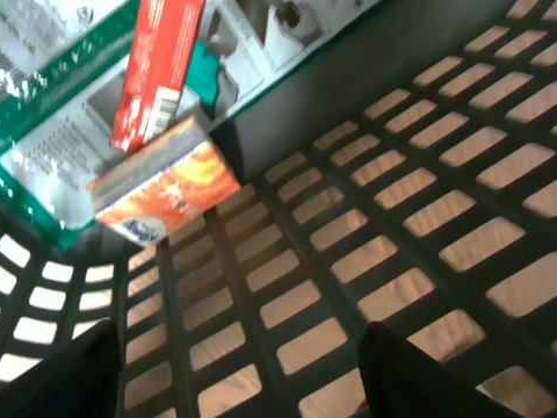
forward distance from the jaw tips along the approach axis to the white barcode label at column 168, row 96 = 14.2 cm.
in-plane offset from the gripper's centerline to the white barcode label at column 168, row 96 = Left: 3.7 cm / up: 3.6 cm.
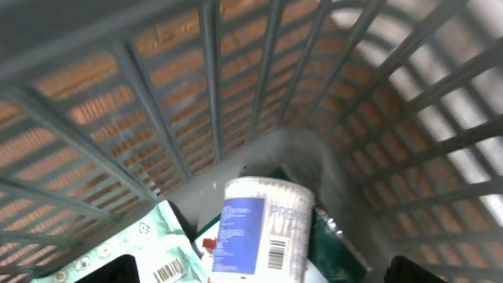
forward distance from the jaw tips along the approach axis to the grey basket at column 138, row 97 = 6.5 cm.
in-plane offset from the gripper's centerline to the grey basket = Left: 5.3 cm / up: 3.9 cm.
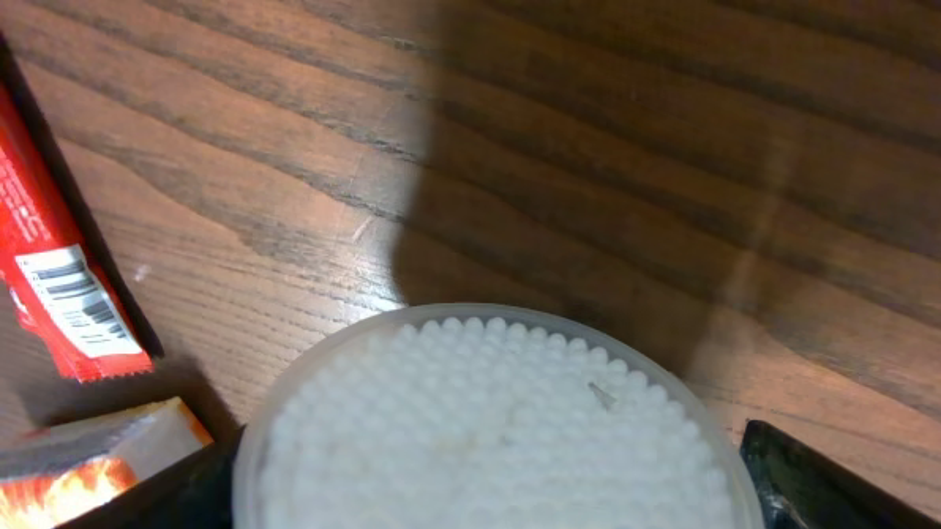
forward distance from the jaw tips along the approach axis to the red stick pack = 4.4 cm.
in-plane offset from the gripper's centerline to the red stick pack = Left: 11.2 cm / up: 0.9 cm.
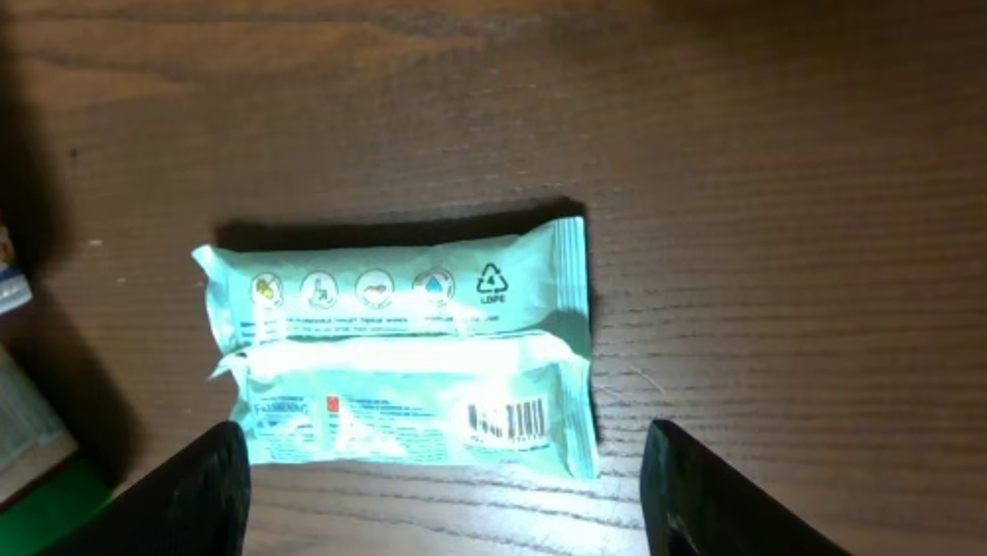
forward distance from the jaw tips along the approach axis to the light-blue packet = 10.0 cm.
